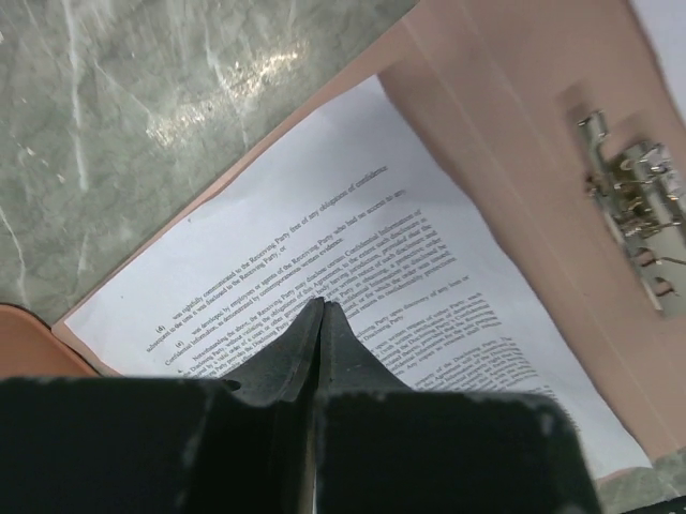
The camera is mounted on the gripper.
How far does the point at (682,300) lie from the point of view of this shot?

Approximately 216 mm.

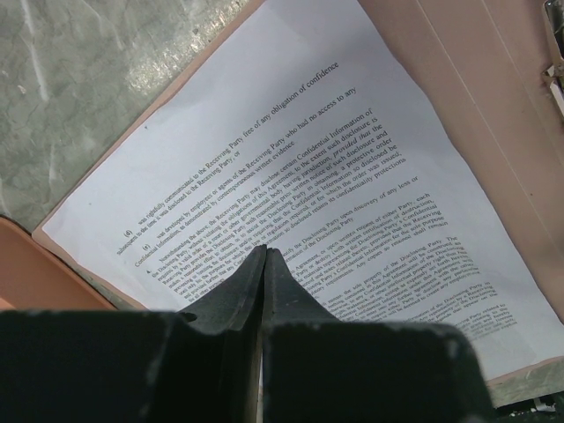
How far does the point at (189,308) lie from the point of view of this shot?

Approximately 81 mm.

